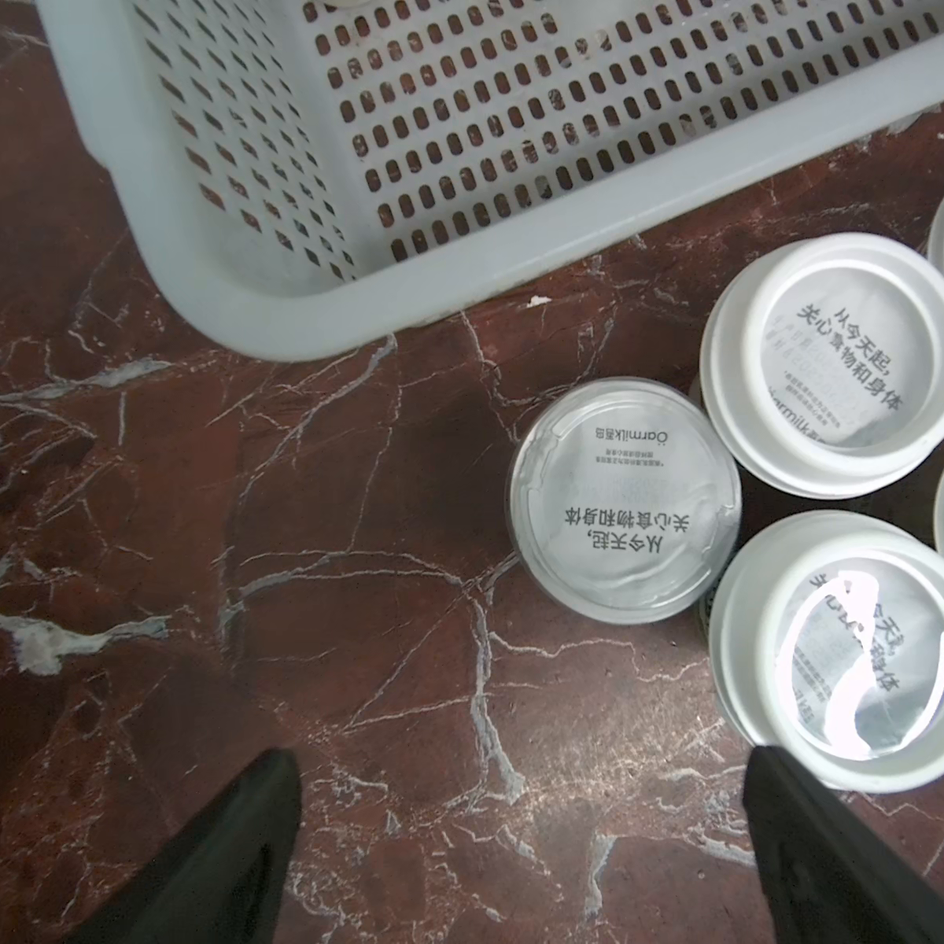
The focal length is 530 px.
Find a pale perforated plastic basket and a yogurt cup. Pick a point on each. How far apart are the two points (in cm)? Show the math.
Pale perforated plastic basket: at (372, 162), depth ~ 22.9 cm
Yogurt cup: at (624, 496), depth ~ 16.7 cm
Offset in the image plane ~ 16.4 cm
Depth offset = 22.9 - 16.7 = 6.2 cm
Straight-line distance = sqrt(offset in the image plane**2 + depth offset**2) = sqrt(16.4**2 + 6.2**2) = 17.5 cm
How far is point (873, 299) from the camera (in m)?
0.15
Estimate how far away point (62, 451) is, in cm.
22.8
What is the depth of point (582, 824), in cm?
21.2
